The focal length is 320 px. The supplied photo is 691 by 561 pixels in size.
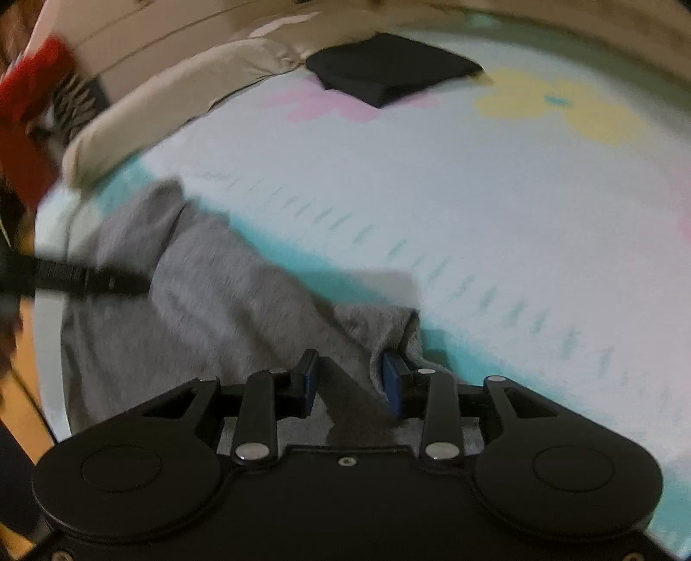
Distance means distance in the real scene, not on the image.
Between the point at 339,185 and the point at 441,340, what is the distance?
0.18 metres

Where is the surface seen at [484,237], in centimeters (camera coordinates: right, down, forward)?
(10.3, -3.7, 22.7)

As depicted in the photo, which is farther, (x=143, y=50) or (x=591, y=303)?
(x=143, y=50)

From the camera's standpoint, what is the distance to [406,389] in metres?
0.10

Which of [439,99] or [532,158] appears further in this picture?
[439,99]

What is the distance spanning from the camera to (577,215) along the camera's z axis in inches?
8.79

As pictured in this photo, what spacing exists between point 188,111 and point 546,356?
669 mm

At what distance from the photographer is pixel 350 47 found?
1.602 feet

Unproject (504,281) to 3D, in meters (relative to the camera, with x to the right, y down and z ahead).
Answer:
(0.106, -0.003, 0.202)

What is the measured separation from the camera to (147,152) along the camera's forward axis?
45.8 cm

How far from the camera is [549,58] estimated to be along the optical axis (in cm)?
49.0

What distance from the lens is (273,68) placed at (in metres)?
0.58

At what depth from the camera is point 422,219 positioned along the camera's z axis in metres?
0.25

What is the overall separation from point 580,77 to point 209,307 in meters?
0.75

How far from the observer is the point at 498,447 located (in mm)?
55

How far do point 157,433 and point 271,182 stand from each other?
299mm

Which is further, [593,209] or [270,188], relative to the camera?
[270,188]

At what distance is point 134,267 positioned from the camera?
22.1cm

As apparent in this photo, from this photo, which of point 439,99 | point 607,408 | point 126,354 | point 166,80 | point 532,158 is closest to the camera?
point 607,408

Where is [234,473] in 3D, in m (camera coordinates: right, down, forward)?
(-0.022, 0.035, 0.050)

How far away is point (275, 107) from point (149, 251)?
35.2cm

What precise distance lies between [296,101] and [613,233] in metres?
0.48

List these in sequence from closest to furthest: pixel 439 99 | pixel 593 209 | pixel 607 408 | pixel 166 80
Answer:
pixel 607 408
pixel 593 209
pixel 439 99
pixel 166 80
